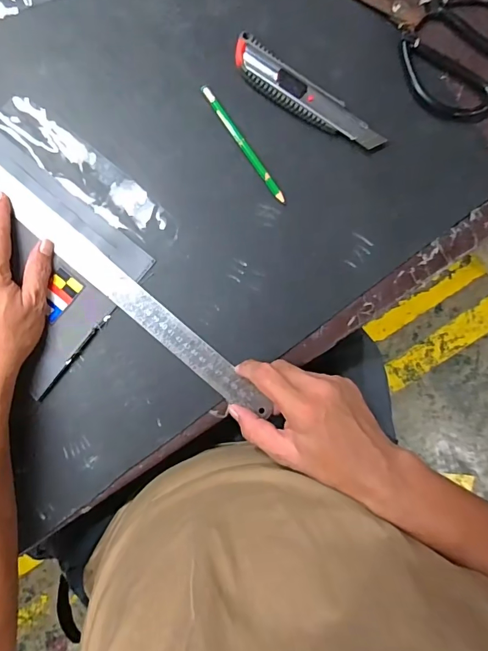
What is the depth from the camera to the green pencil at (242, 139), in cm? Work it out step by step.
Opposite edges: (203, 87), (285, 204)
True size parallel to the image plane: about 14.0 cm
Size in the image = sqrt((285 - 203)^2 + (204 - 87)^2) = 143 px
Focal length: about 420 px
Depth = focal length * true size / size in the image = 420 * 14.0 / 143 = 41.1 cm
